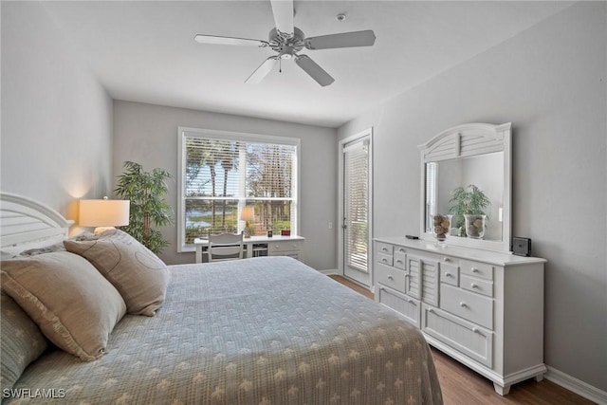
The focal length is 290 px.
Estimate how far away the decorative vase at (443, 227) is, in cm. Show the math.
Opposite edges: (442, 214), (442, 241)
Actual size ≈ 26.4 cm
Apparent size = 241 - 214 = 27 px
Distance from the camera = focal length · actual size / apparent size = 290 · 26.4 / 27 = 283.6 cm
